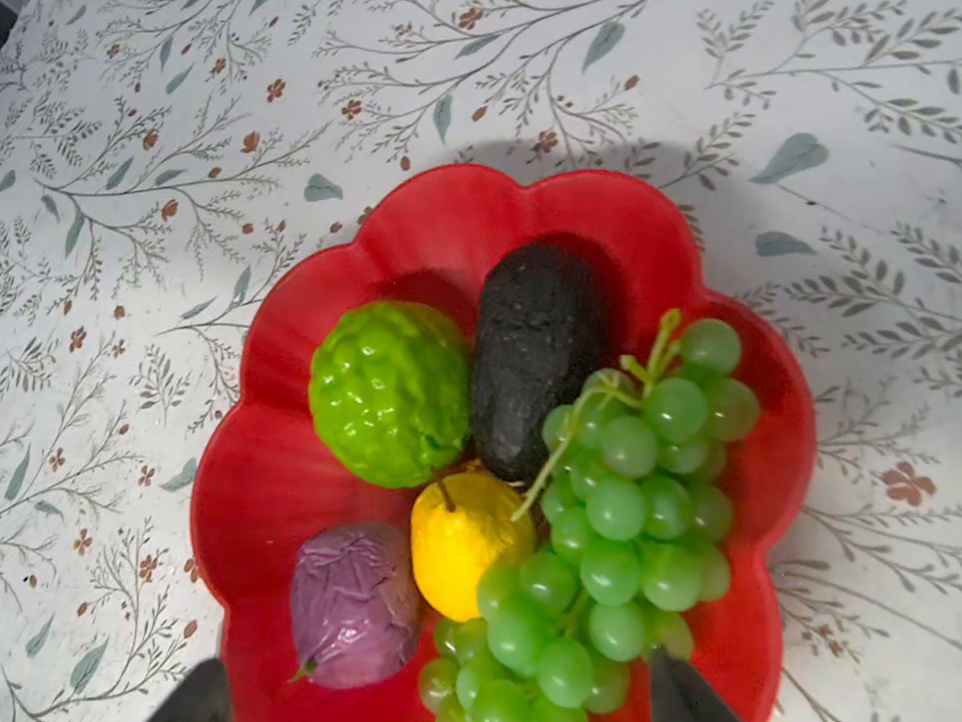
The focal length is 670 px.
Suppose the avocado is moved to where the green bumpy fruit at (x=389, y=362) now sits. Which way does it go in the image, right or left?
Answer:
left
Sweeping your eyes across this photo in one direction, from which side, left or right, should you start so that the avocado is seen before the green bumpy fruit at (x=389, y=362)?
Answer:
right
